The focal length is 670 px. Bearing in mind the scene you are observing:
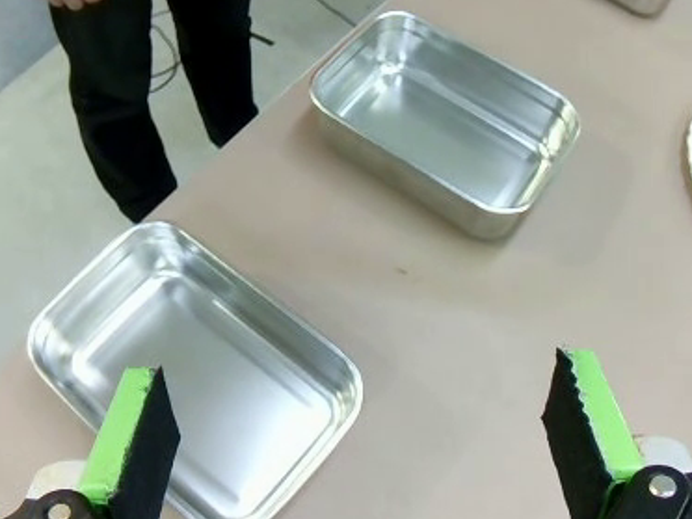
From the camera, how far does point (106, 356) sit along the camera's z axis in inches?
16.87

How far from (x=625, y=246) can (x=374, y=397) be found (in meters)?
0.228

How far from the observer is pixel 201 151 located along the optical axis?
1606 mm

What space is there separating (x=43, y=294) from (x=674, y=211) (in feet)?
4.308

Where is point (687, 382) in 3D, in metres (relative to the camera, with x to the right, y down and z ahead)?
(0.248, 0.093, 0.445)

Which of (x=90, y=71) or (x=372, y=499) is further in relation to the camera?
(x=90, y=71)

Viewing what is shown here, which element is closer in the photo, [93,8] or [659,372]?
[659,372]

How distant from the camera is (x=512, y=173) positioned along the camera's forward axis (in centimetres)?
51.7

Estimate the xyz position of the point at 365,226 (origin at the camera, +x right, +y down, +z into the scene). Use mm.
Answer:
(14, -24, 489)

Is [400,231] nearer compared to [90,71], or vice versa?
[400,231]

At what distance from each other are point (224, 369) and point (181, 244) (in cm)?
8.6

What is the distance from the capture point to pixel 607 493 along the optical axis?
0.102 meters

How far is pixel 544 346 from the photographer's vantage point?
1.490 feet

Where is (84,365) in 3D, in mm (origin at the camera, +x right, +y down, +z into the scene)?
(-172, 73, 423)

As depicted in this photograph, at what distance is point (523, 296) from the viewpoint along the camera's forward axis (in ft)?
1.545

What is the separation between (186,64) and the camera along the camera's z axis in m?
1.258

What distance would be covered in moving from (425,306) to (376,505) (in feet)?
0.458

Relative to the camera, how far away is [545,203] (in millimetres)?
507

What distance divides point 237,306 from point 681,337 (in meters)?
0.323

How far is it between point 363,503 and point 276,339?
119mm

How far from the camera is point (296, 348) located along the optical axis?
418 mm

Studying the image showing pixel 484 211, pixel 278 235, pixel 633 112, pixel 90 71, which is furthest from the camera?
pixel 90 71

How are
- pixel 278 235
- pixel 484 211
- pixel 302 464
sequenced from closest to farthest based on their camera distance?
pixel 302 464 < pixel 484 211 < pixel 278 235
